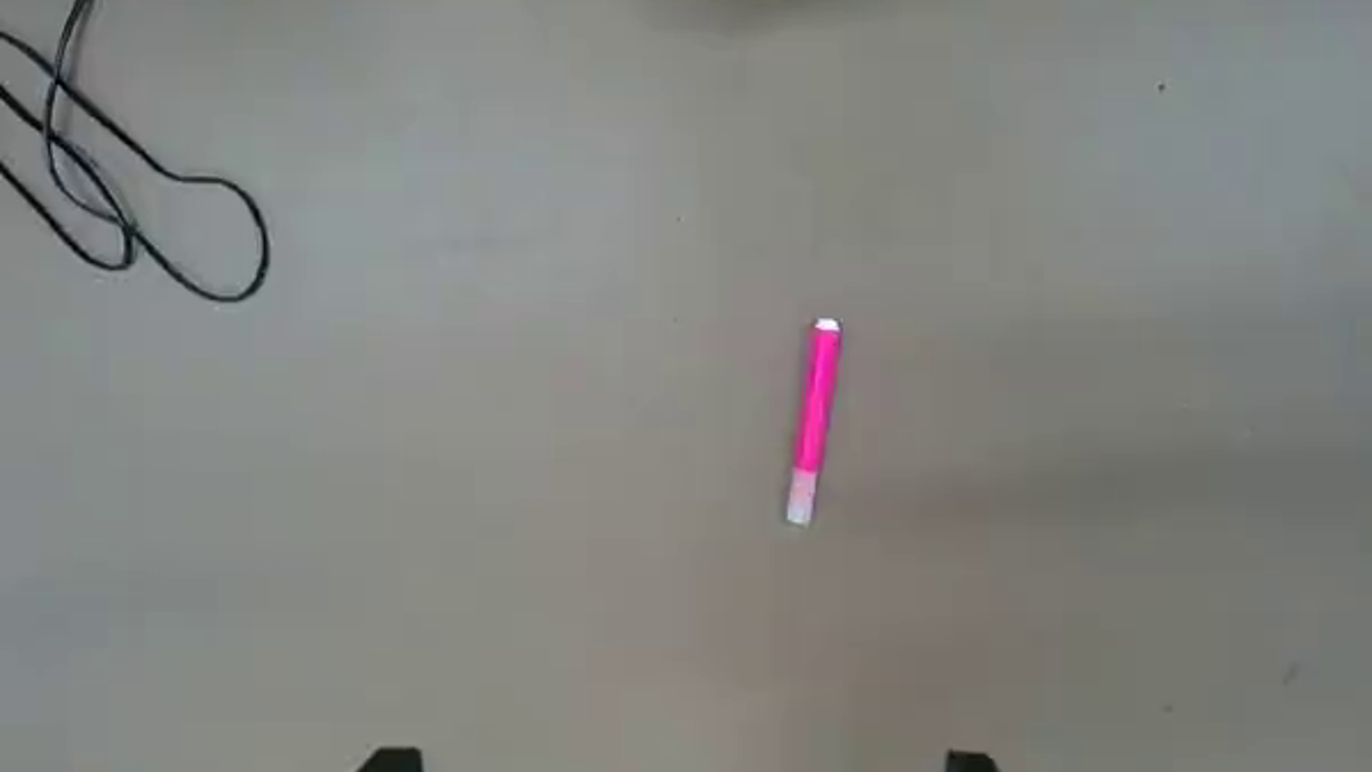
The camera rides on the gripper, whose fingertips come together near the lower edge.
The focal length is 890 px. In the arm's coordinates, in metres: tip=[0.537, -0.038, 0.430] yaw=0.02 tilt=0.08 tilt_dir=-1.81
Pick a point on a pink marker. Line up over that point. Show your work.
Pink marker: at (821, 374)
Where the gripper would land: (748, 423)
Error right in the picture ≈ 0.046 m
Error up in the picture ≈ 0.033 m
Picture right, in the arm's axes = (cos(yaw), sin(yaw)) = (cos(0.02), sin(0.02)) = (1.000, 0.020)
Picture up, in the arm's axes = (-sin(yaw), cos(yaw)) = (-0.020, 1.000)
Move = error right × picture right + error up × picture up = 0.046 × (1.000, 0.020) + 0.033 × (-0.020, 1.000) = (0.045, 0.034) m
New position = tip + move = (0.537, -0.038) + (0.045, 0.034) = (0.582, -0.004) m
Length of the move = √(0.045² + 0.034²) = 0.056 m
Lined up before the move (within 0.02 m)? 0.056 ≥ 0.02, so no
